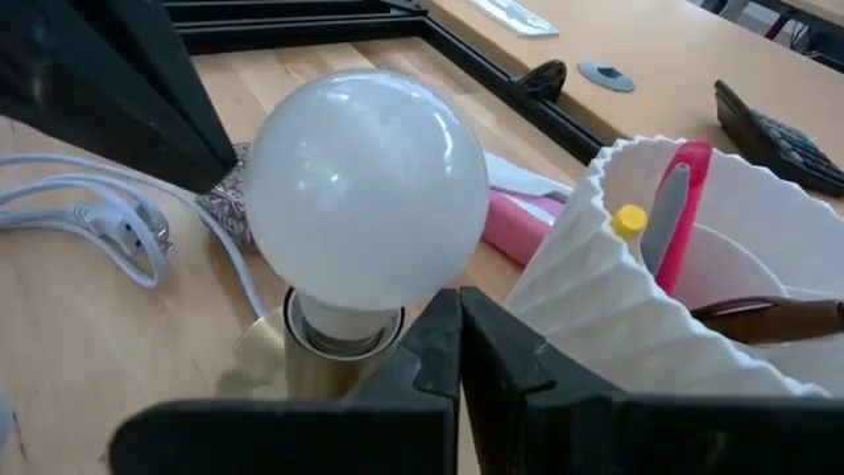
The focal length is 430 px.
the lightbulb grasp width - 5.3 cm.
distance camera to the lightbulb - 8.3 cm.
